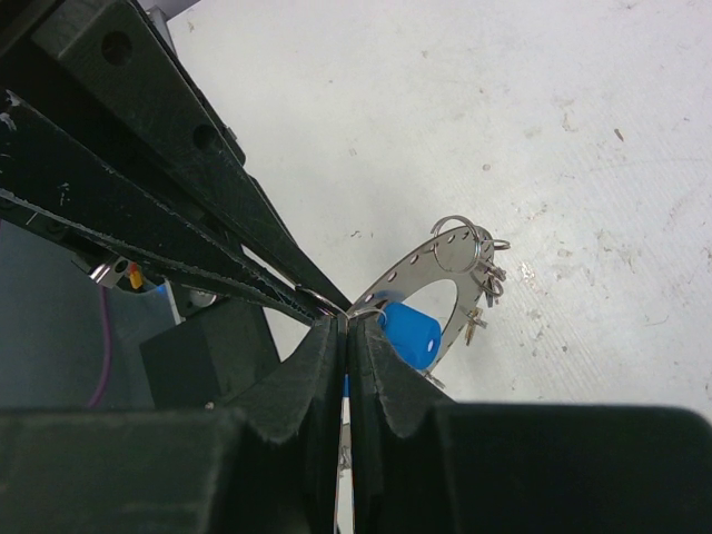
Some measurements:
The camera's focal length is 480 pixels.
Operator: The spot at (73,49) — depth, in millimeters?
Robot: From the viewpoint of this photo, the spot at (73,49) is 108 millimeters away.
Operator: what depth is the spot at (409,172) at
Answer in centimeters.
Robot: The spot at (409,172) appears at a camera distance of 44.4 centimeters.
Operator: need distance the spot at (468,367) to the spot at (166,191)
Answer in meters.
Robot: Between the spot at (468,367) and the spot at (166,191), the distance is 0.306 meters.
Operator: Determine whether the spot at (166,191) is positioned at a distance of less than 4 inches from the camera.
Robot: No.
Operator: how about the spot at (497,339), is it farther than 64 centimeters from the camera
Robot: No.
